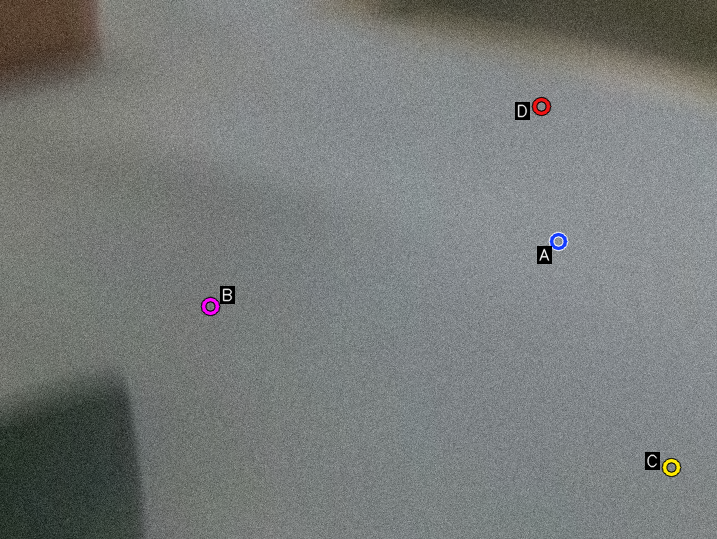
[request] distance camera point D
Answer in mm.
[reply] 452 millimetres
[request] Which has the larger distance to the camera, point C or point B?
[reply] point B
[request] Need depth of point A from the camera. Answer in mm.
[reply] 329 millimetres
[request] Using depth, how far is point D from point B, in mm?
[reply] 223 millimetres
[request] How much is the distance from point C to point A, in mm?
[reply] 122 millimetres
